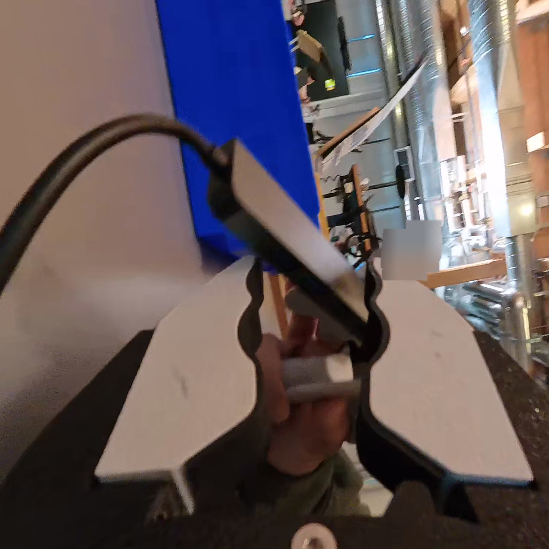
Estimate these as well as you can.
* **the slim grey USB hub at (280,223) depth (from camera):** 11.9 centimetres
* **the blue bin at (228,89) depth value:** 31.3 centimetres
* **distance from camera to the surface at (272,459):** 22.5 centimetres
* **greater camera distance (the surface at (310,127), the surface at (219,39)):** The surface at (310,127)
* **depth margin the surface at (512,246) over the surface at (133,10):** 319.4 centimetres
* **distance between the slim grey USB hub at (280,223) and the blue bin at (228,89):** 23.7 centimetres
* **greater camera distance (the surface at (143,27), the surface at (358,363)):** The surface at (143,27)
